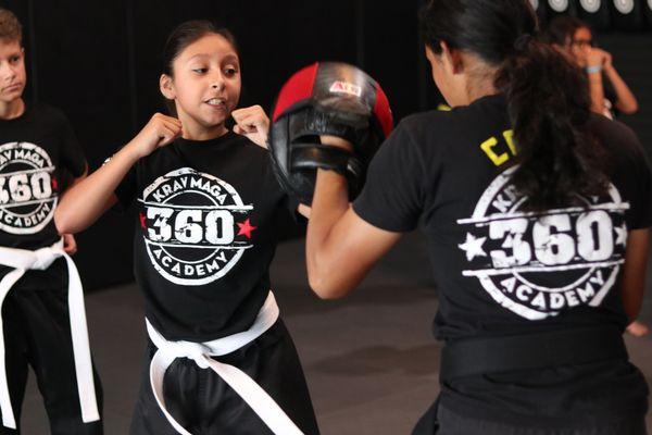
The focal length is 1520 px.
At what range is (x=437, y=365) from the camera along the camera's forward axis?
6.34 meters

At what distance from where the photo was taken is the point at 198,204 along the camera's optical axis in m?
3.39

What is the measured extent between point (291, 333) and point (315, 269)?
15.4ft

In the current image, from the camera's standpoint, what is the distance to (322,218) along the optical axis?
2.44 m

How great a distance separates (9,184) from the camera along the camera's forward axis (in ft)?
14.8

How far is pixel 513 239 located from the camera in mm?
2298

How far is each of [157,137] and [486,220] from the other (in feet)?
3.93

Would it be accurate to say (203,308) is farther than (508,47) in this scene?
Yes

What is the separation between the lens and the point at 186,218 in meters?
3.39

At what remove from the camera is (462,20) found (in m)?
2.33

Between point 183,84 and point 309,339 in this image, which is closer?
point 183,84

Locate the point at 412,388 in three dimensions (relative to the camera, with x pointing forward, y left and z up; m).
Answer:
(5.93, -0.34, -0.67)

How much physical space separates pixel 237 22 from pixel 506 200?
7.04 metres

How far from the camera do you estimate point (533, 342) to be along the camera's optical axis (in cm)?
233

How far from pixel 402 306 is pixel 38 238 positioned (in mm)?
3557

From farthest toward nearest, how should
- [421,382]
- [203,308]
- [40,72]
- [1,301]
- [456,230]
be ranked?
[40,72] → [421,382] → [1,301] → [203,308] → [456,230]

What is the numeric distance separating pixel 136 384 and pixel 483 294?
3970mm

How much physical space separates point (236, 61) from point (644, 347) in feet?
11.7

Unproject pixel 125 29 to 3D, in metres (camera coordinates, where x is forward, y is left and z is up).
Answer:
(8.27, 1.09, 1.02)

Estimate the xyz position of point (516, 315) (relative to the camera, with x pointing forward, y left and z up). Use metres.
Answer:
(2.33, -0.29, -0.15)

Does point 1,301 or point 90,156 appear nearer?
point 1,301

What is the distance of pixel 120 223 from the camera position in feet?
27.6

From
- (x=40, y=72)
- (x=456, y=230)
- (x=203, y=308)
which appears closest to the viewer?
(x=456, y=230)
